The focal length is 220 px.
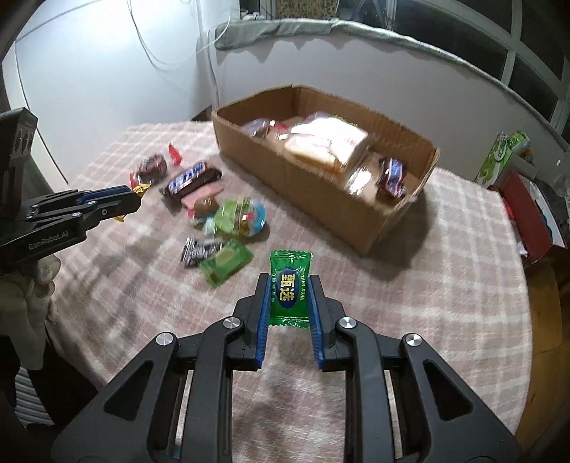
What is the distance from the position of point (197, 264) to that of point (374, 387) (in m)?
0.181

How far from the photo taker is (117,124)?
15.25 inches

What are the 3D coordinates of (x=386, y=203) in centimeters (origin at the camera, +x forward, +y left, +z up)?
(22.5, -11.1, 2.3)

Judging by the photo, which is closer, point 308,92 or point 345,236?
point 345,236

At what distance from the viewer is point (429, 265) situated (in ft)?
0.612

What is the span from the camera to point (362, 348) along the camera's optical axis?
0.062 meters

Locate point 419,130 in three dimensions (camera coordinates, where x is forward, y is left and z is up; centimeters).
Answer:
(60.2, -45.6, 32.6)

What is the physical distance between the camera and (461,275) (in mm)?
176

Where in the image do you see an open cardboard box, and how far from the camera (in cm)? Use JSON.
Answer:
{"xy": [314, 185], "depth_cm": 18.3}

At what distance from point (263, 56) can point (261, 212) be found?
65.5 centimetres

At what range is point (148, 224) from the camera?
222mm

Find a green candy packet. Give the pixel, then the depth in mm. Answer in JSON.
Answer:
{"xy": [290, 289], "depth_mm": 115}

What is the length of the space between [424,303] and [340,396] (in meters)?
0.110

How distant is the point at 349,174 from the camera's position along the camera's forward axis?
0.760ft

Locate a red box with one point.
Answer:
(531, 217)

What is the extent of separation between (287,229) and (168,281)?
0.417ft

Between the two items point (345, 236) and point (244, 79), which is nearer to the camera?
point (345, 236)

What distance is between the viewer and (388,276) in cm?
18.4

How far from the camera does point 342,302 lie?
6.69 inches

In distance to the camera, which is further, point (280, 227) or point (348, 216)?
point (280, 227)
